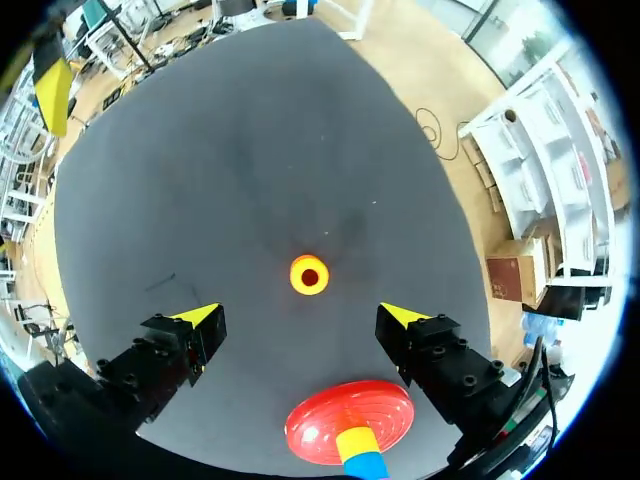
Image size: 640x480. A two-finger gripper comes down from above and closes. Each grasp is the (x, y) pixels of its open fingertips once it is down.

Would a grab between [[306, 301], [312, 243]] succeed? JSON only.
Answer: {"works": true}

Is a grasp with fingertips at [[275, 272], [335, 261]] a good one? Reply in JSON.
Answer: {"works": true}

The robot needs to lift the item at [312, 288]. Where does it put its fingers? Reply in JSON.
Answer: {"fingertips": [[282, 285], [332, 259]]}

